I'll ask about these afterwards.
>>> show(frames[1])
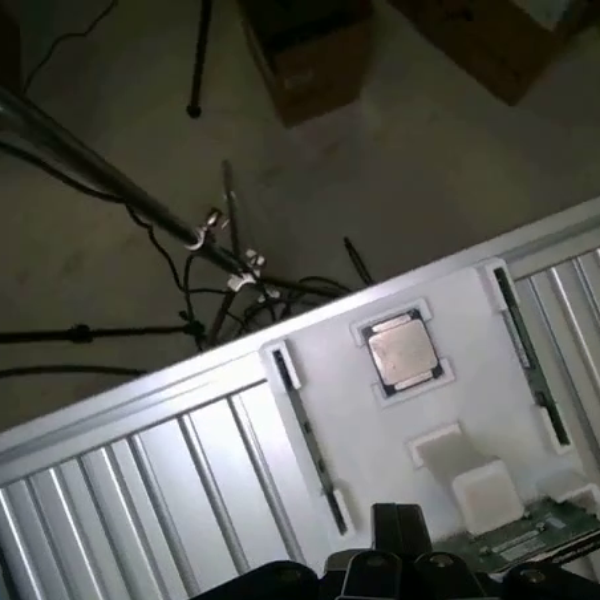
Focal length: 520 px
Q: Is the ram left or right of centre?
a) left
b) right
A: b) right
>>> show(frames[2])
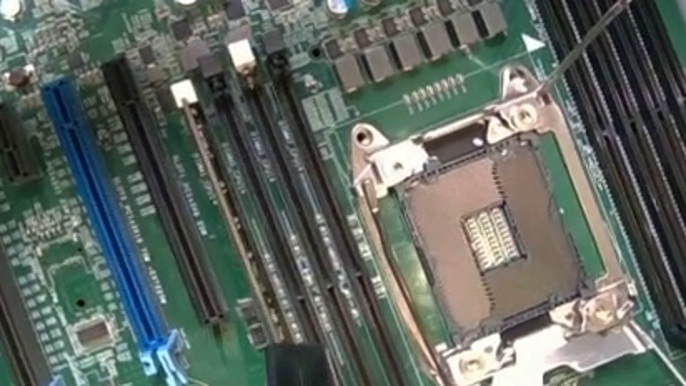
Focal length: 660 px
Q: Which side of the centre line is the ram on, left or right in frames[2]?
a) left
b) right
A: a) left
